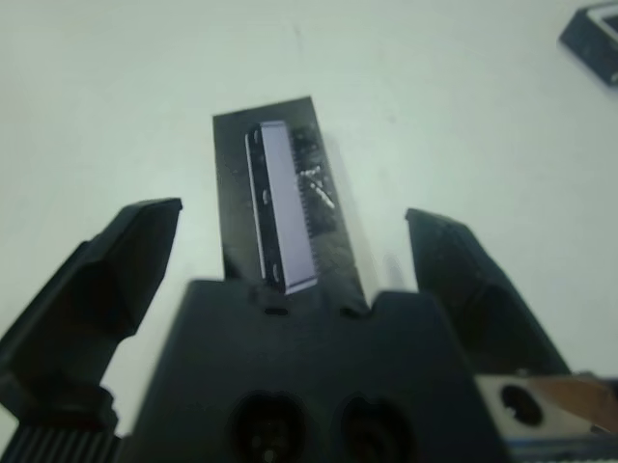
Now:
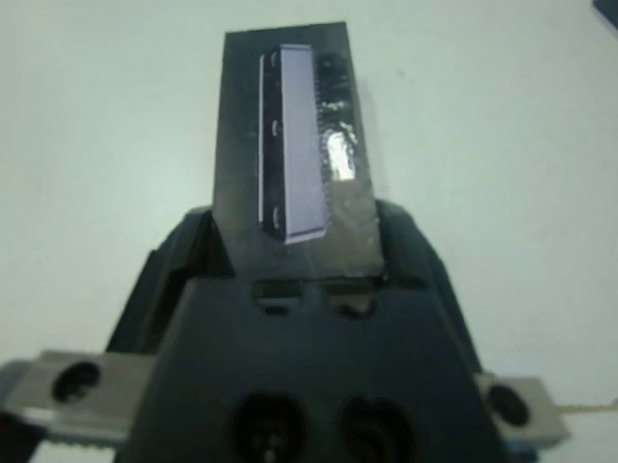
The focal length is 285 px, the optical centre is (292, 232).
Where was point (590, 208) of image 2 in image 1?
[562, 227]
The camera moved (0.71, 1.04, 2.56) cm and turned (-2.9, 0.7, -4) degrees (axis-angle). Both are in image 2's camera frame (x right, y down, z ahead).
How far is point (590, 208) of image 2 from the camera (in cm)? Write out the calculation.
Match in image 1: (562, 227)
Lens distortion: too large to triangulate
Depth ≈ 12.9 cm
